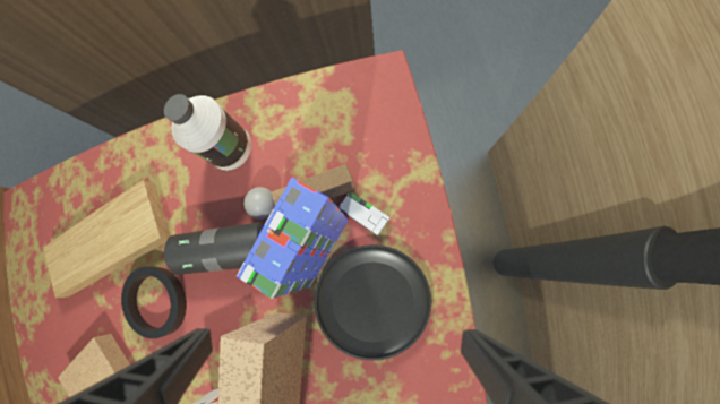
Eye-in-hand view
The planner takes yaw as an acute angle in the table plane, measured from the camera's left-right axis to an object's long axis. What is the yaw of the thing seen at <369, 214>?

Approximately 35 deg.

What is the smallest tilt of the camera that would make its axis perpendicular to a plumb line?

Approximately 80 deg.

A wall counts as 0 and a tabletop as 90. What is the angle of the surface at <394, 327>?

Approximately 90 deg.

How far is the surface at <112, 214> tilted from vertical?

Approximately 90 deg.

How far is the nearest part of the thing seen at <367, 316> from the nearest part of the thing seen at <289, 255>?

Approximately 0.2 inches.

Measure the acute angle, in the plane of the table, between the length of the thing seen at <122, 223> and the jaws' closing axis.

Approximately 24 deg.

